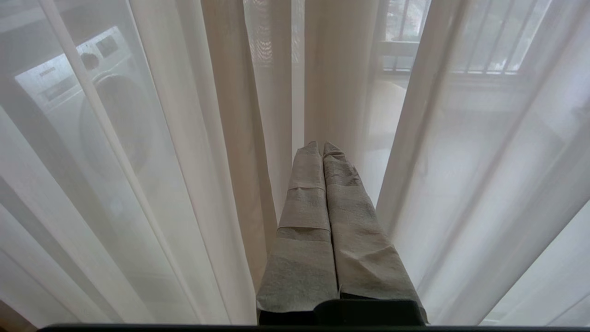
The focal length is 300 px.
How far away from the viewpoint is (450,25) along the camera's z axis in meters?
0.323

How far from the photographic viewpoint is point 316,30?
0.338 m

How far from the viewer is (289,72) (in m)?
0.369

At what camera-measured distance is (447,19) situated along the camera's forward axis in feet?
1.051

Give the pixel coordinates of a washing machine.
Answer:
[92,115]
